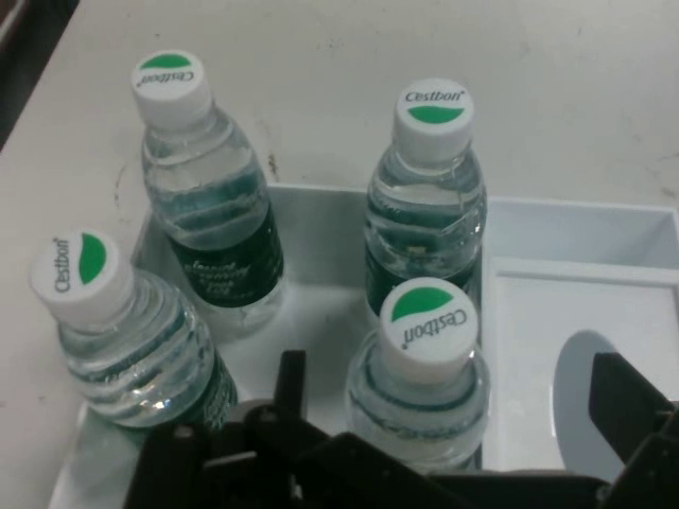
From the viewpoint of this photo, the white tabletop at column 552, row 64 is 53.9 cm away.
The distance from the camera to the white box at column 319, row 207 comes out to 39.0 cm.
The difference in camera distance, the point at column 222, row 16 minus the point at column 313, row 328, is 18.0 cm.
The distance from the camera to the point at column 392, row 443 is 23.9 cm.
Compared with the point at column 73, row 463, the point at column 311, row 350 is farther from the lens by 10.4 cm.
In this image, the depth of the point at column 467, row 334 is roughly 20.3 cm.
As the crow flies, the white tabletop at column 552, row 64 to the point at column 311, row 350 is 32.3 cm.
